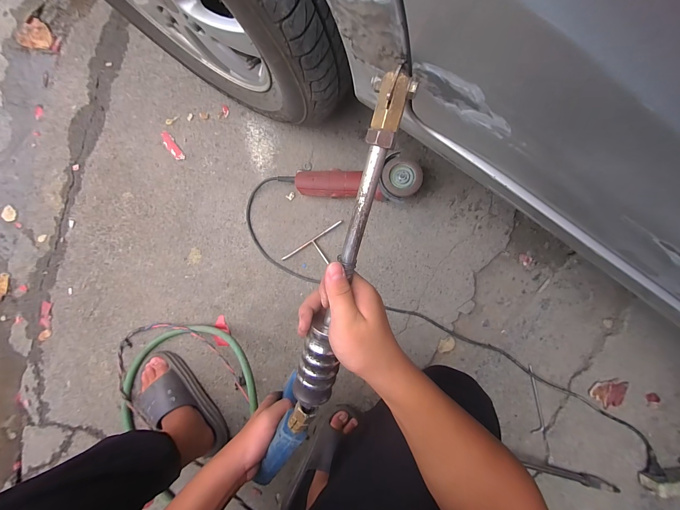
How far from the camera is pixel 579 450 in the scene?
0.705 metres

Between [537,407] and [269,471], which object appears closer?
[269,471]

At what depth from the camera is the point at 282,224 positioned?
74.2 cm

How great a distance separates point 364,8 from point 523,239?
0.715 metres

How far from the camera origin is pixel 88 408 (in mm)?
707

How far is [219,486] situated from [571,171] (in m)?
0.512

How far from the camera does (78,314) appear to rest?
2.365 feet

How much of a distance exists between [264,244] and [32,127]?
642mm

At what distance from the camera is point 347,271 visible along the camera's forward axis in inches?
11.26

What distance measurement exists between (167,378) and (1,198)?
0.624 meters

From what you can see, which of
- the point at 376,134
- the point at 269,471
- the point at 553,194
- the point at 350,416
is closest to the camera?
the point at 376,134

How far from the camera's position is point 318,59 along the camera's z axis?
36.7 centimetres

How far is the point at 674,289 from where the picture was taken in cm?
31.7

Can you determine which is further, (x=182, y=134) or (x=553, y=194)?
(x=182, y=134)

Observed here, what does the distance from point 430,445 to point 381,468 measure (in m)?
0.155

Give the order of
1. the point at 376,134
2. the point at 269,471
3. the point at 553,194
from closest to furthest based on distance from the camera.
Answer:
the point at 376,134 < the point at 553,194 < the point at 269,471

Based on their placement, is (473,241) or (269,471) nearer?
(269,471)

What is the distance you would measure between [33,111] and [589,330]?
1493 mm

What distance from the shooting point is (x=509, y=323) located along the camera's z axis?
2.378ft

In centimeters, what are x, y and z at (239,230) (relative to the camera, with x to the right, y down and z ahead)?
(-25.8, -6.2, 73.9)

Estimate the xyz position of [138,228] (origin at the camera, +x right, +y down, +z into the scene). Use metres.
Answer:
(-0.514, -0.067, 0.738)

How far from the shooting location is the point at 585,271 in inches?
28.72

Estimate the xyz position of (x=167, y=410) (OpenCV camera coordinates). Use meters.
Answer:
(-0.381, 0.342, 0.637)
